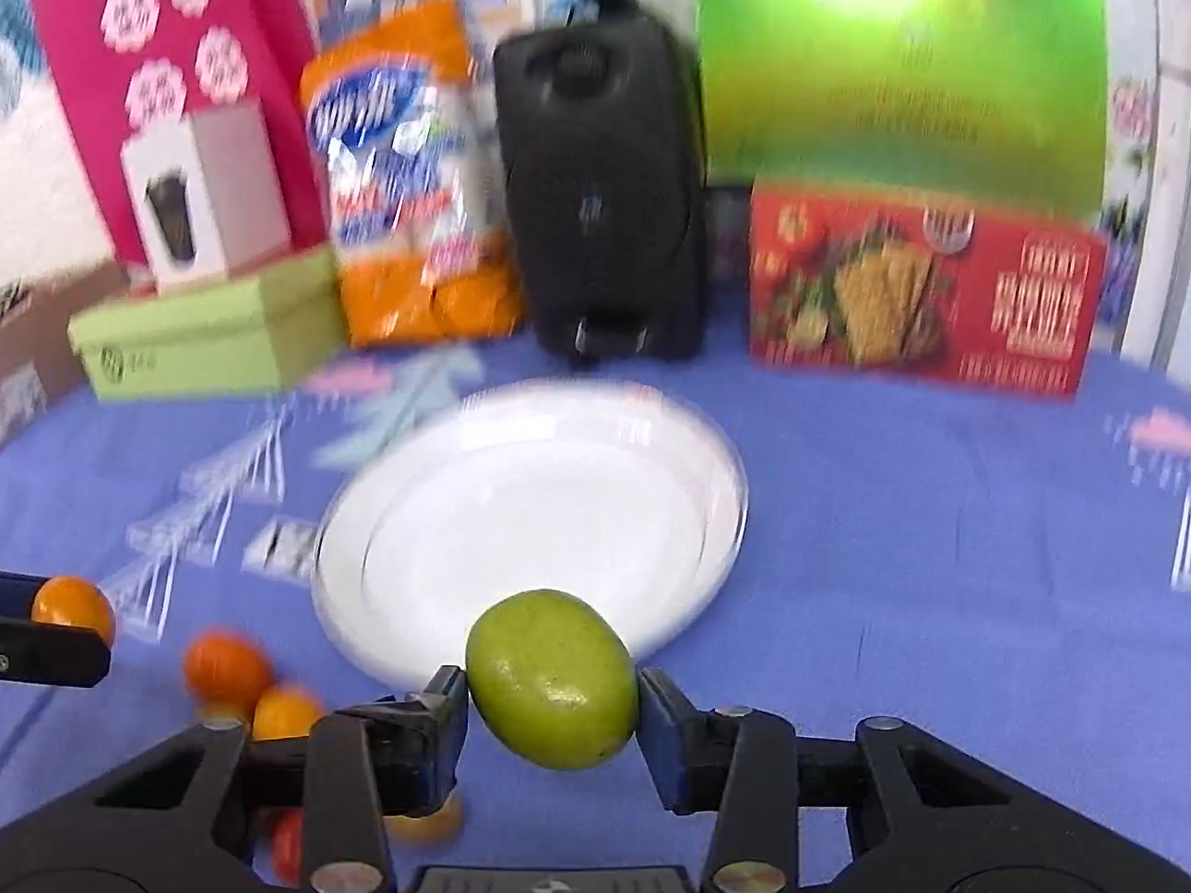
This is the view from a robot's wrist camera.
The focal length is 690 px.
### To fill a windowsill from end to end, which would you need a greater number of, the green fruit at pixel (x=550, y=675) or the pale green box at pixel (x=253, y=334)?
the green fruit

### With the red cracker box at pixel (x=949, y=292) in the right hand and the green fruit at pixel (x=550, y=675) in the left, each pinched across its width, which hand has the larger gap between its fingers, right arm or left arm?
right arm

